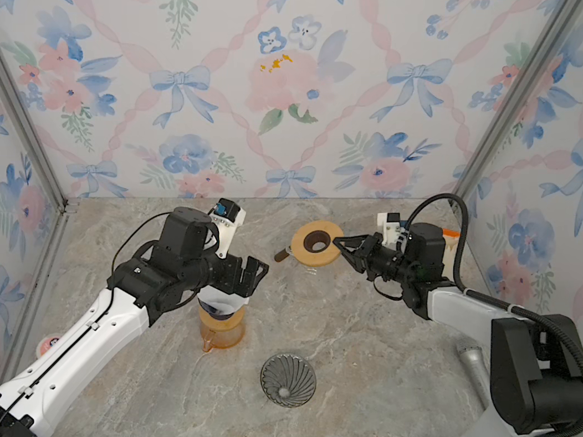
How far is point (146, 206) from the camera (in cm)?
121.8
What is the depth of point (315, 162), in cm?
116.6
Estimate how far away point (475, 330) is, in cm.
58.7
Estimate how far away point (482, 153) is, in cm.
110.5
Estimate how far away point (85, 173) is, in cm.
119.3
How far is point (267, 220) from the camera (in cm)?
119.3
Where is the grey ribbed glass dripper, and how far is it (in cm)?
(288, 379), 85.8 cm
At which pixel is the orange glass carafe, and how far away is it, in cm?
(218, 330), 87.0 cm
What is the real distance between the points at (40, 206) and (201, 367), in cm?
66.0
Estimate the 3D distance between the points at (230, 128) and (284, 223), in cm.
30.3
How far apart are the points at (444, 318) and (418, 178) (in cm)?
64.7
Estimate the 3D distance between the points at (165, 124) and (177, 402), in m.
0.678
